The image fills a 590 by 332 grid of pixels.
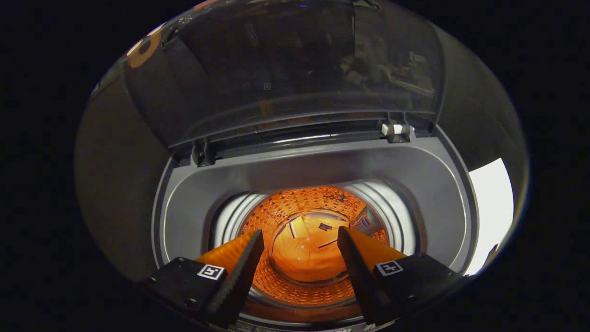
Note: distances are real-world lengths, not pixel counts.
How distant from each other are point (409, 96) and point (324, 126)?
0.115 m

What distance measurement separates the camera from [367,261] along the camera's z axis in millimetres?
74

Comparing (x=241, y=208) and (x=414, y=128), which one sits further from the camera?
(x=241, y=208)

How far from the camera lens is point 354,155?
0.152m

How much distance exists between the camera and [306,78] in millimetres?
120

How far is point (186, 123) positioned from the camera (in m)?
0.135

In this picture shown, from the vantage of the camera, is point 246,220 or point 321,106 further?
point 246,220

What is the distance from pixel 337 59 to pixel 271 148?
0.411 feet

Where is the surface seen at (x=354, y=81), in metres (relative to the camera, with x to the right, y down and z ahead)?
(0.057, -0.095, 0.120)

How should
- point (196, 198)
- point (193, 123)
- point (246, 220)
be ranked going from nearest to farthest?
point (193, 123), point (196, 198), point (246, 220)

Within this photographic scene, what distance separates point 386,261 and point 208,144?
0.685ft

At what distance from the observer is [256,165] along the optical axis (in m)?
0.156

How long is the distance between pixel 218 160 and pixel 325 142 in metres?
0.121

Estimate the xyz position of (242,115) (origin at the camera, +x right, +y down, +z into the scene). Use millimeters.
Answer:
(-53, -59, 143)

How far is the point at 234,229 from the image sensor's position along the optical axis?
0.189 meters

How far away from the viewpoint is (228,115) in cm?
14.1

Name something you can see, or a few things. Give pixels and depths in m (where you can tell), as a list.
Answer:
- transparent smoked-plastic lid (285, 64)
- grey top-loading washing machine (285, 170): 0.167 m

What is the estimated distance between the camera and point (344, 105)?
5.62 inches
